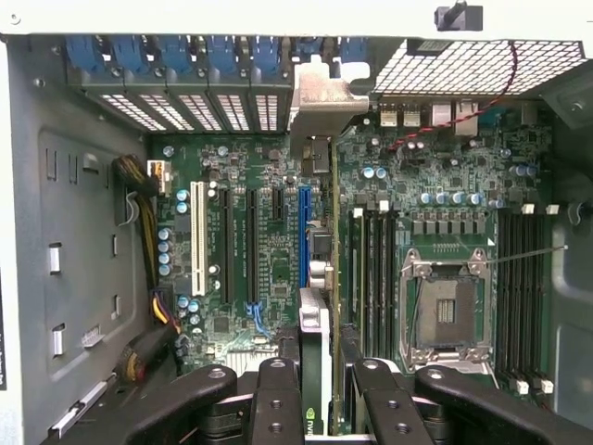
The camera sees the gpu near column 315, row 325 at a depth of 13.6 centimetres.
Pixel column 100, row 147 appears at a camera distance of 20.9 centimetres.
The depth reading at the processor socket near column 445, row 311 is 29.7 centimetres.
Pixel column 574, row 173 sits 28.0 centimetres from the camera.
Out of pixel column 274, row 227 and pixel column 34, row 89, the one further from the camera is pixel column 274, row 227.
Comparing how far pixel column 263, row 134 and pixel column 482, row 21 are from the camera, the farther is pixel column 263, row 134.
